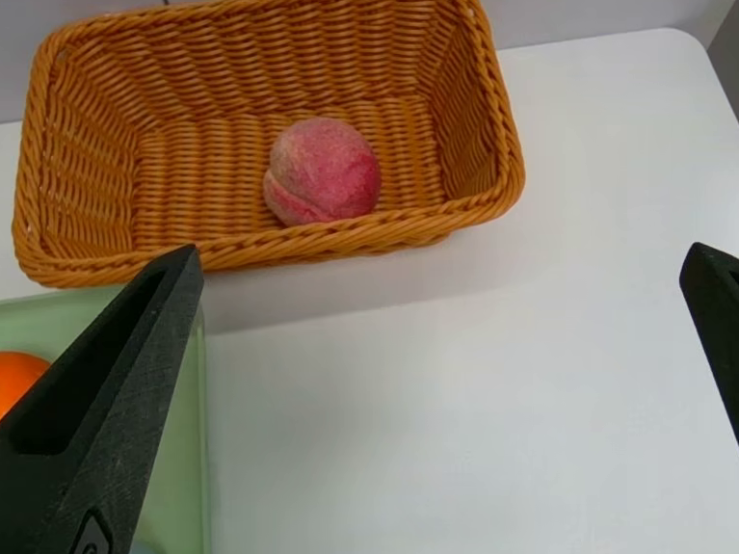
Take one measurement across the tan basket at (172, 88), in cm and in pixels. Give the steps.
True size ≈ 29.5 cm
Edge pixels: (20, 165), (506, 97)
Apparent size = √((506 - 20)² + (165 - 97)²) = 491 px
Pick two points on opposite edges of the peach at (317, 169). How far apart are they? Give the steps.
True size ≈ 7.2 cm
Edge pixels: (264, 176), (377, 162)
Apparent size = √((377 - 264)² + (176 - 162)²) = 114 px
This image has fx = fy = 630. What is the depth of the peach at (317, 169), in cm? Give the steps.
Depth = focal length · true size / apparent size = 630 · 7.2 / 114 = 39.8 cm
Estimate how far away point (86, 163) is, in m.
0.415
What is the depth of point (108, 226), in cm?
41.8
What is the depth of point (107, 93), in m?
0.442
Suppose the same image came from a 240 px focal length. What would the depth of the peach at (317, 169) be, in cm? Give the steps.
Depth = focal length · true size / apparent size = 240 · 7.2 / 114 = 15.2 cm
